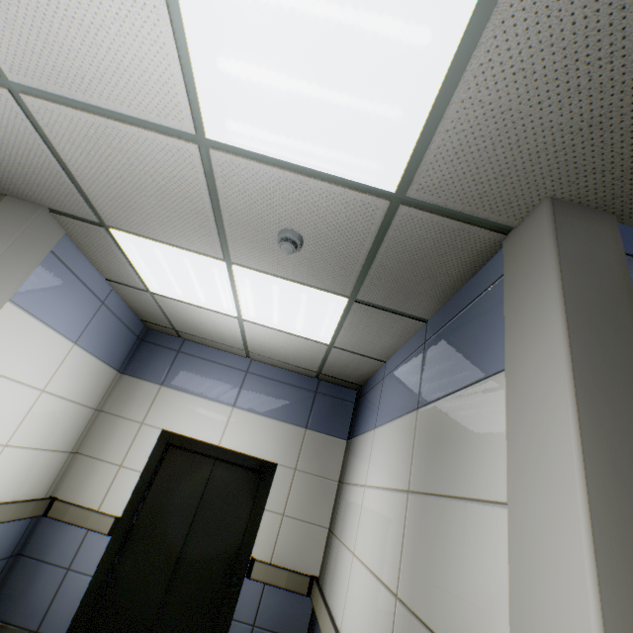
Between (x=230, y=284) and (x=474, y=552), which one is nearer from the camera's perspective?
(x=474, y=552)

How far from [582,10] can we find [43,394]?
4.24 metres

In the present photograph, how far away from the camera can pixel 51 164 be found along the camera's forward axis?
1993 millimetres

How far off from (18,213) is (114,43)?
1843 millimetres

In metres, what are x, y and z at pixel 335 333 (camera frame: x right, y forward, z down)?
(0.19, 3.07, 0.17)

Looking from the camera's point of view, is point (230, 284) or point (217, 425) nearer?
point (230, 284)

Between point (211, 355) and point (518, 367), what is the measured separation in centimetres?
396

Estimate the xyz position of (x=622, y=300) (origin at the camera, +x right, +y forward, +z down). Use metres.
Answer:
(1.09, 1.13, -0.06)

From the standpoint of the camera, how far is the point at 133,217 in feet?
7.39

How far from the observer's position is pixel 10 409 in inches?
106

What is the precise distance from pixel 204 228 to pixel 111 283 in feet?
6.34

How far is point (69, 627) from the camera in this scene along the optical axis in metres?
3.06

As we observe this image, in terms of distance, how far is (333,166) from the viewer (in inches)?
58.4

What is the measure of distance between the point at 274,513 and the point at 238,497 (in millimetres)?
478

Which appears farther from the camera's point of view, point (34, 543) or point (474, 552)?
point (34, 543)

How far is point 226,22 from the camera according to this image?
110 centimetres

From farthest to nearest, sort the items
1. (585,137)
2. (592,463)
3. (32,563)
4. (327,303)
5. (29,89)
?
(32,563)
(327,303)
(29,89)
(585,137)
(592,463)

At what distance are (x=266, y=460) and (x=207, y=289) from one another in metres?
2.29

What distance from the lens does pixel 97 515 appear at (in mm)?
3457

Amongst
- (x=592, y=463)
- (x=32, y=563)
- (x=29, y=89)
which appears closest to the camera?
(x=592, y=463)

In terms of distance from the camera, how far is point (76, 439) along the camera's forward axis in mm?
3674

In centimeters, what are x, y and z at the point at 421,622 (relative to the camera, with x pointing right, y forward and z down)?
(46, 138, 133)

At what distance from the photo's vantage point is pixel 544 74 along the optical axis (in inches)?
39.5
